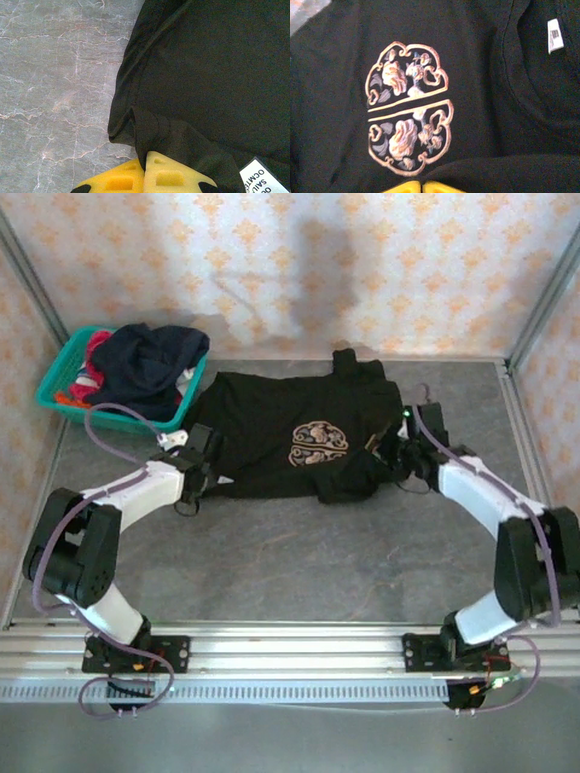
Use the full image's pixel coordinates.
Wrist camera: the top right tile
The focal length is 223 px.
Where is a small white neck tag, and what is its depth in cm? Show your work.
Position in the image: (555, 34)
Opposite edges: (555, 18), (555, 49)
Size in pixels = 49 - 18 = 31 px
Physical size ~ 2.3 cm
Distance from the camera = focal length * physical size / size in pixels = 223 * 2.3 / 31 = 16.5 cm
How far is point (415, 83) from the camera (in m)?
0.243
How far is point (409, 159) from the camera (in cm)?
25.1
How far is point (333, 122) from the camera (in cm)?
36.1
